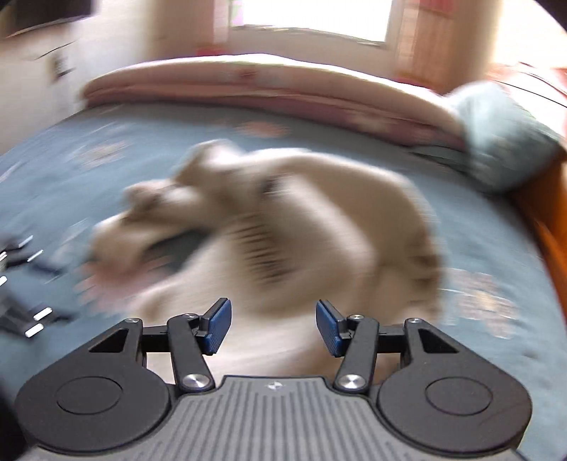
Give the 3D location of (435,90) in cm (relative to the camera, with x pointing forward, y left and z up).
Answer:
(160.9, -131.7, 123.5)

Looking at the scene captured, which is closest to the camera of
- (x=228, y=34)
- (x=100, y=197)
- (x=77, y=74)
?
(x=100, y=197)

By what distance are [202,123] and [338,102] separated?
0.473 meters

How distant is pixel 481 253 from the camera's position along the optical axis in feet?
1.418

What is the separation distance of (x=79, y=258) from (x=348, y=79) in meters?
0.918

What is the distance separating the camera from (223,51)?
2.028m

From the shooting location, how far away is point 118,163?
0.547 meters

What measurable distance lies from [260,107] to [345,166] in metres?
0.720

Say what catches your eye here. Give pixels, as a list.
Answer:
- blue-green pillow (503,138)
- bright window (308,17)

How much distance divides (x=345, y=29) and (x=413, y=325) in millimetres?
2649

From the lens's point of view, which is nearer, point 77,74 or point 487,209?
point 487,209

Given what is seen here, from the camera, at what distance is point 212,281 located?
259mm

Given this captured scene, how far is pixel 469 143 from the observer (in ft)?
2.310

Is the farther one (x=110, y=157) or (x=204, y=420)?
(x=110, y=157)

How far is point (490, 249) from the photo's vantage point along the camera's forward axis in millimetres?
444

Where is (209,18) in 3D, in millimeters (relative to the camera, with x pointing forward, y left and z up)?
(1774, 615, 2094)

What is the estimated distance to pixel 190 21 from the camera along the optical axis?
1820 mm

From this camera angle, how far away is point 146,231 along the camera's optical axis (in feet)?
1.169
